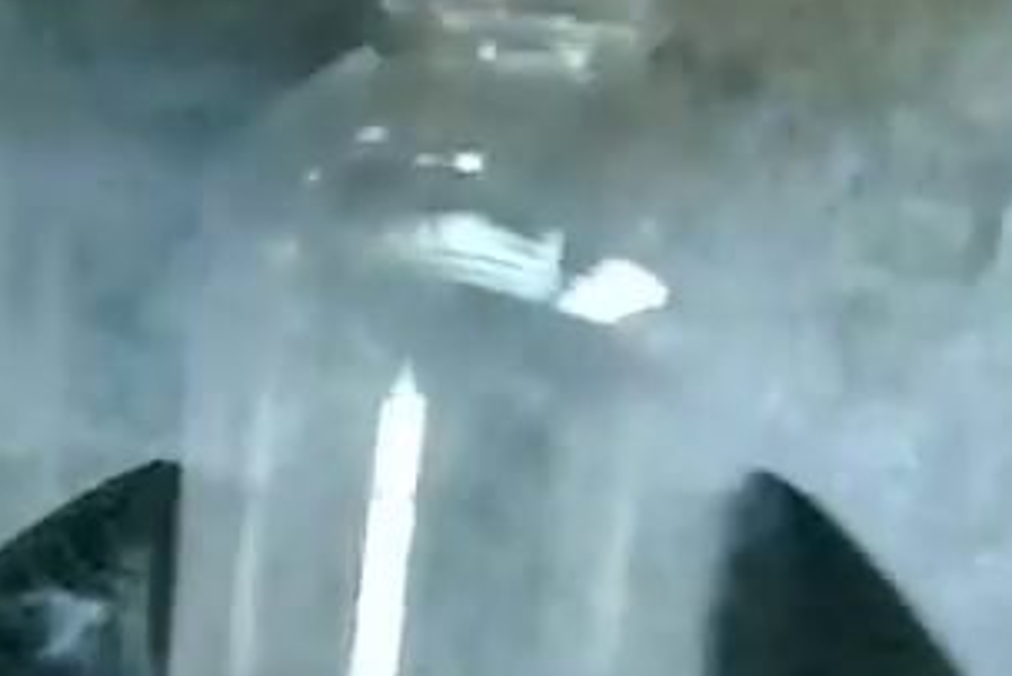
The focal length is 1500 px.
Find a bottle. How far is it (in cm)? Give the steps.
Pixel: (447, 567)
Opposite edges: (191, 431), (683, 463)
Span in the image = sqrt((683 - 191)^2 + (463 - 431)^2) = 493 px
Real span: about 4.4 cm
Distance = focal length * real span / span in the image = 1500 * 4.4 / 493 = 13.4 cm
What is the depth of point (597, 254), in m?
0.129
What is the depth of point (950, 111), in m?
0.125
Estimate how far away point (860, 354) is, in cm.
13.1
